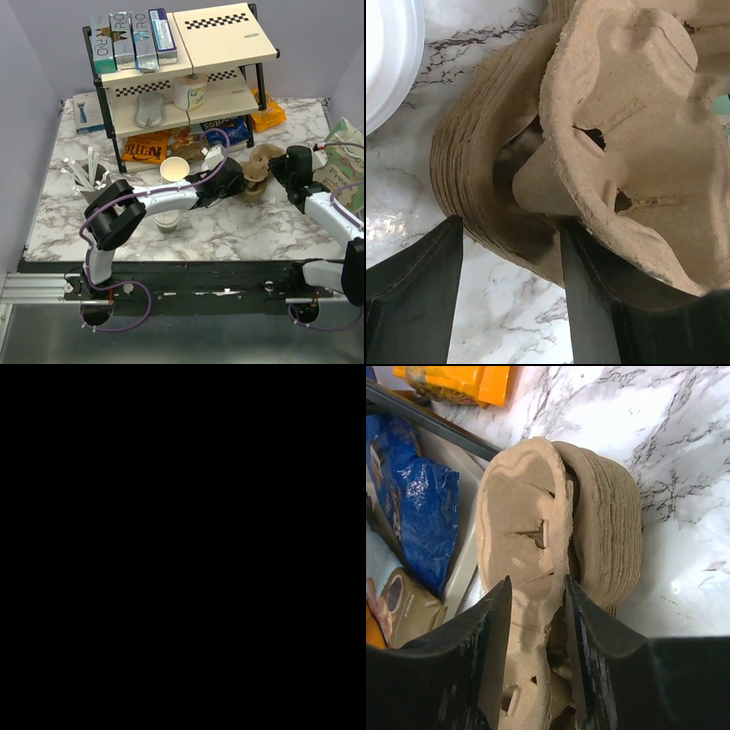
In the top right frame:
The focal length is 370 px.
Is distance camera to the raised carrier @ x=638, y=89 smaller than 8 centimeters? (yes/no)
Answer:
no
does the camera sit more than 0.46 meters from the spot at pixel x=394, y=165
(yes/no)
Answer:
no
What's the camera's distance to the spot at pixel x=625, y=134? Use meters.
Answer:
0.163 meters
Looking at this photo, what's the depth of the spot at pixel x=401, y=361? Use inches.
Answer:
3.0 inches
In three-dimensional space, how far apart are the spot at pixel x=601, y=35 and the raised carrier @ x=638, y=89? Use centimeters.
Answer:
2.6 centimeters
